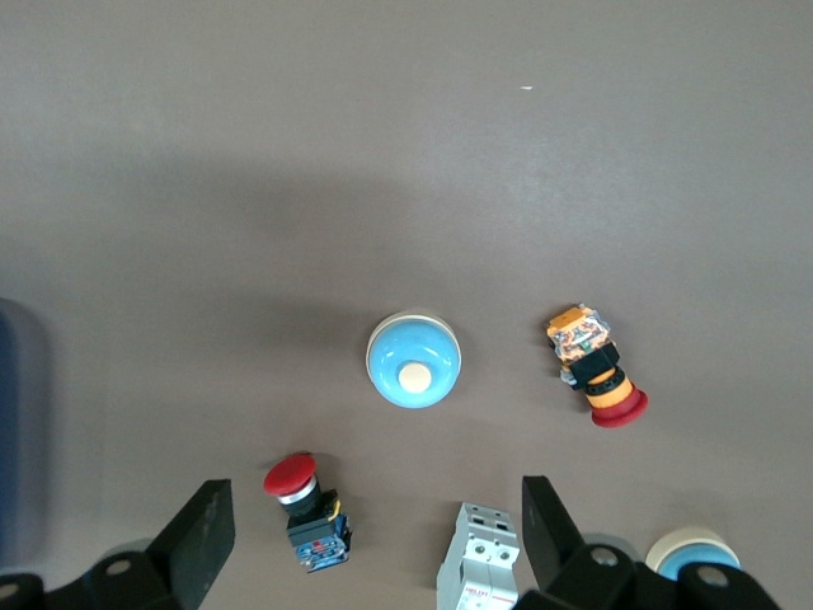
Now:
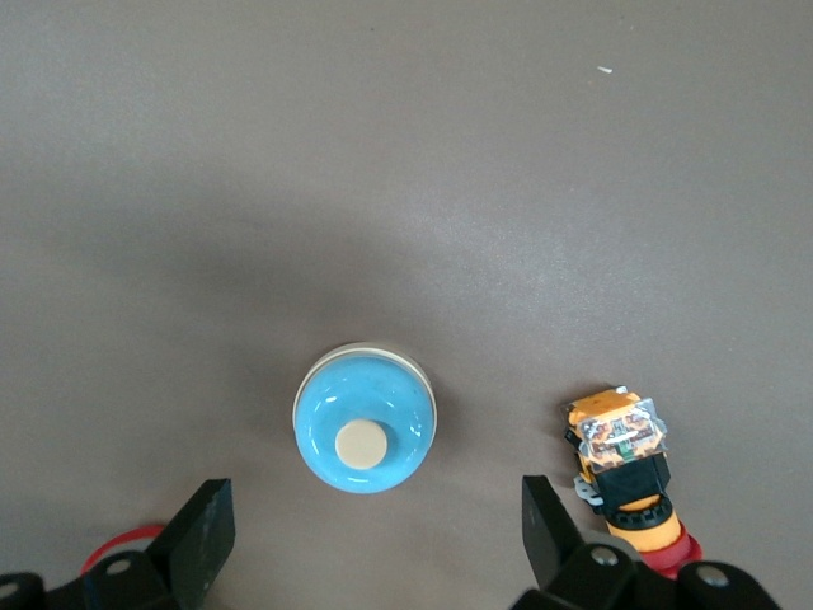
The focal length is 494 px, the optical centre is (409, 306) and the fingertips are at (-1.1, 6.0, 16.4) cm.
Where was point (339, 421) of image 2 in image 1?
[398, 365]
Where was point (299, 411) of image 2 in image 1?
[370, 363]
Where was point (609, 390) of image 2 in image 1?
[572, 308]
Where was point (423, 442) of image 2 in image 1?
[454, 368]
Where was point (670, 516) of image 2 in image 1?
[623, 380]
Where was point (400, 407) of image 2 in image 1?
[435, 350]
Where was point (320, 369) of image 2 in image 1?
[379, 335]
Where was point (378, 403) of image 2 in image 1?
[420, 350]
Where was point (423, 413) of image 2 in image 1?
[450, 350]
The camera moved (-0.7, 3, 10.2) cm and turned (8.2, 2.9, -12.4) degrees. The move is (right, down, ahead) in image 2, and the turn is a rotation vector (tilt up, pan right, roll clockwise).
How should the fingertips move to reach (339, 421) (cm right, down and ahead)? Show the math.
Match in image 1: (398, 365)
Lens distortion: small
Without the rotation = (398, 365) rotated by (-8.2, -2.9, 12.4) degrees = (352, 432)
Shift in x = 352 − 339 = 13 px
Pixels from centre = 352 − 409 = -57 px
Depth = (focal length × move right − pixels from centre × move ahead) / shift = (494 × (-0.7) − (-57) × 10.2) / 13 = (-345.8 − (-581.4)) / 13 = 235.6 / 13 = 18.1 cm
Right of the camera = (x − centre x) × depth / focal length = (339 − 409) × 18.1 / 494 = -2.6 cm
Down from the camera = (y − centre y) × depth / focal length = (421 − 306) × 18.1 / 494 = 4.2 cm
From the fingertips = (right, down, depth) − fingertips = (-2.6, 4.2, 18.1) − (-1.1, 6.0, 16.4) = (-1.5, -1.8, 1.7) cm
If I closed now, would that point be between the fingertips? no
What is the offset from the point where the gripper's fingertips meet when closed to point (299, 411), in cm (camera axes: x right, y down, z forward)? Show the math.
Match in image 1: (370, 363)
Lens distortion: small
Without the rotation = (370, 363) rotated by (-8.2, -2.9, 12.4) degrees = (324, 423)
Shift in x = 324 − 299 = 25 px
Pixels from centre = 324 − 409 = -85 px
Depth = (focal length × move right − pixels from centre × move ahead) / shift = (494 × (-0.7) − (-85) × 10.2) / 25 = (-345.8 − (-867)) / 25 = 521.2 / 25 = 20.8 cm
Right of the camera = (x − centre x) × depth / focal length = (299 − 409) × 20.8 / 494 = -4.6 cm
Down from the camera = (y − centre y) × depth / focal length = (411 − 306) × 20.8 / 494 = 4.4 cm
From the fingertips = (right, down, depth) − fingertips = (-4.6, 4.4, 20.8) − (-1.1, 6.0, 16.4) = (-3.5, -1.6, 4.4) cm
If I closed now, would that point be between the fingertips? no
